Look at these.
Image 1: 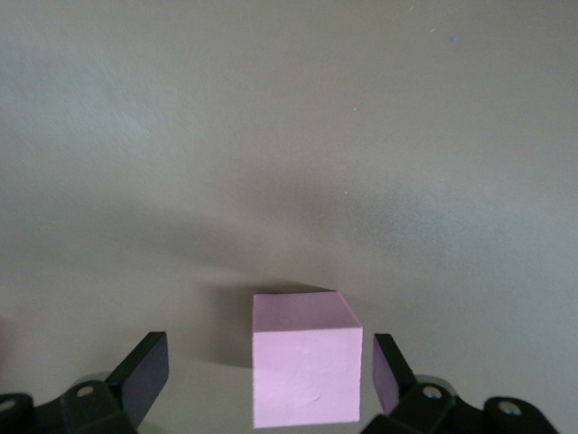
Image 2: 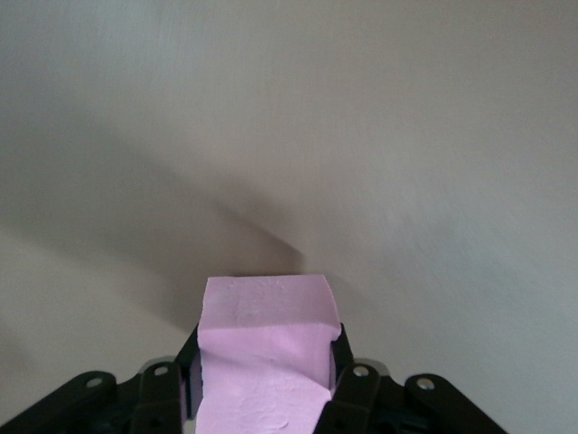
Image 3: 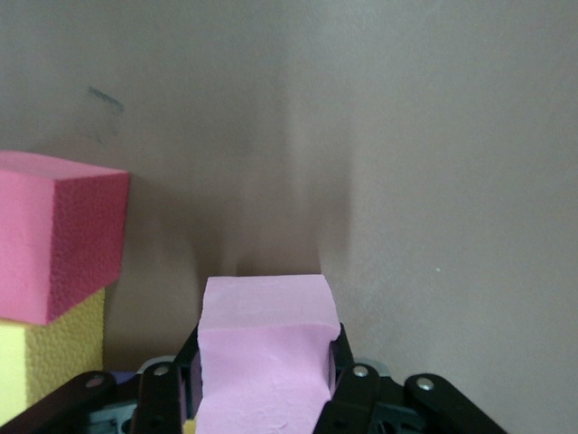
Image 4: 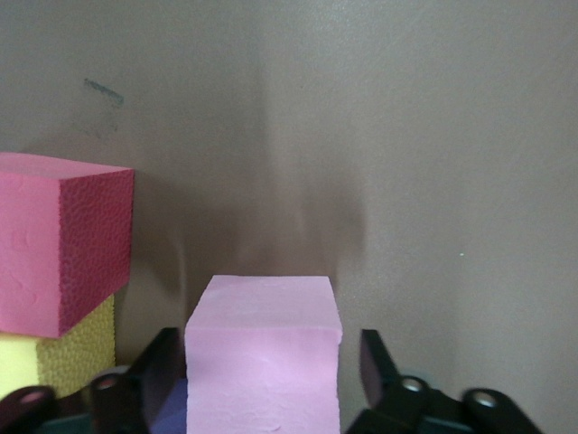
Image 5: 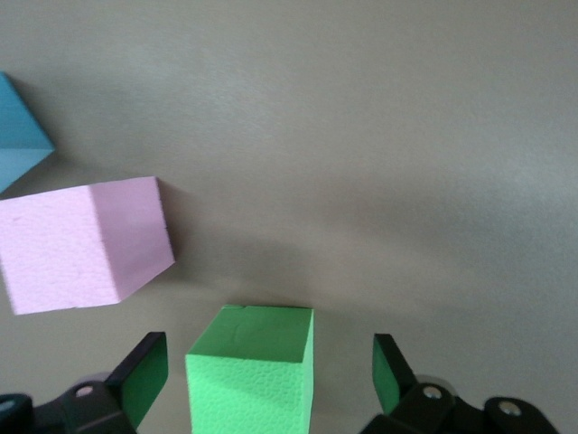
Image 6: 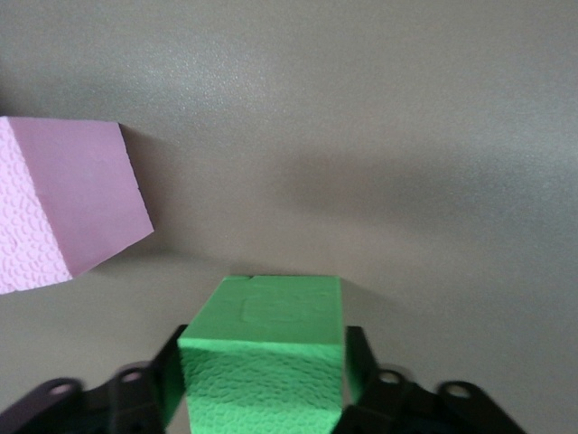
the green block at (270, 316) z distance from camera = 5.6 in
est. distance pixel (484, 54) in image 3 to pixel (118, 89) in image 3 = 7.3 in
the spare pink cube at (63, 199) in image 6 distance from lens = 5.1 in
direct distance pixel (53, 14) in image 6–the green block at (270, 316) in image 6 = 6.8 in
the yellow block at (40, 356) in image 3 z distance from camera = 5.9 in
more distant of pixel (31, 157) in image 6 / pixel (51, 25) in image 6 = pixel (51, 25) in image 6
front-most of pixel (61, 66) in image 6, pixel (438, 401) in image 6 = pixel (438, 401) in image 6
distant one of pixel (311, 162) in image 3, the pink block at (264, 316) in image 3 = pixel (311, 162) in image 3
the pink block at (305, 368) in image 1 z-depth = 7.8 in
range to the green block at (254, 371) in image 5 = 6.7 in
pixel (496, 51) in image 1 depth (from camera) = 9.3 in
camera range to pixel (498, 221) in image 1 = 10.1 in
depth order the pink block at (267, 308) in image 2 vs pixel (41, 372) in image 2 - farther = pixel (41, 372) in image 2
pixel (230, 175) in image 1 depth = 9.2 in
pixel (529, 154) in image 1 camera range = 9.8 in
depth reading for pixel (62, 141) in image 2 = 7.2 in
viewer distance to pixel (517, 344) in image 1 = 10.8 in
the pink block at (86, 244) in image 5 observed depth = 6.6 in
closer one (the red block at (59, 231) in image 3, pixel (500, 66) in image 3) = the red block at (59, 231) in image 3
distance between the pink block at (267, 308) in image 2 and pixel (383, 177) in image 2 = 3.9 in
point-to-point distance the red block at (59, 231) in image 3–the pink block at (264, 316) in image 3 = 3.4 in
